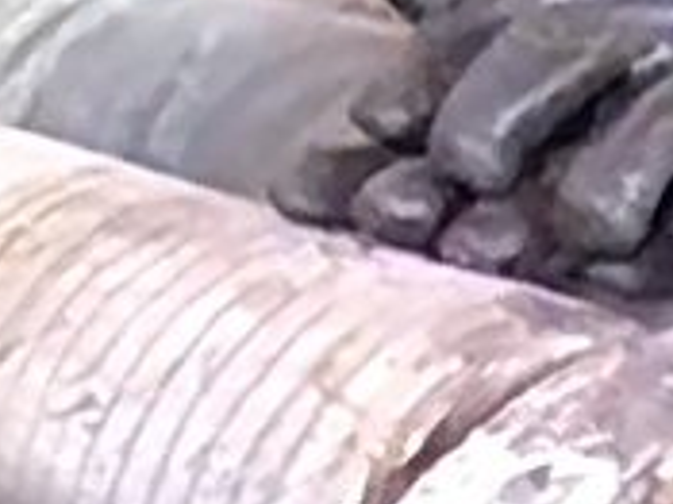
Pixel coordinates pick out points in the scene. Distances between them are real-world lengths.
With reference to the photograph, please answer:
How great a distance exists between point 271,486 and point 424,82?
0.577 feet

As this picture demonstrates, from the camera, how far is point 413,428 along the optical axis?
1.745 feet

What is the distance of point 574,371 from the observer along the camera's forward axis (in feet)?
1.78

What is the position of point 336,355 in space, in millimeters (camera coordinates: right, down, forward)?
(0, 26, 554)

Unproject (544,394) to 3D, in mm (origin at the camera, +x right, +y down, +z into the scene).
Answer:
(50, 34, 534)

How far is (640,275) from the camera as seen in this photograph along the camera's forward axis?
1.988 ft

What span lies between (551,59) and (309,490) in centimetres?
15.0

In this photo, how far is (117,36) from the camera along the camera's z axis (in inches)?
33.99

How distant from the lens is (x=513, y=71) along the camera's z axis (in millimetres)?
611

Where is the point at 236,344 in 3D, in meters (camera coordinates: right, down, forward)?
(-0.026, 0.024, 0.577)

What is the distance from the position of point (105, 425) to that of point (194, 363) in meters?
0.03

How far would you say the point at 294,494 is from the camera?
536 millimetres

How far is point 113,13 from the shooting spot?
0.88 m

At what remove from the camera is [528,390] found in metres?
0.54

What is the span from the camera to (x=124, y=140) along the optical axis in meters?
0.81

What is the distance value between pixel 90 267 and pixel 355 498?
0.14m

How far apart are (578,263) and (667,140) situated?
42 mm
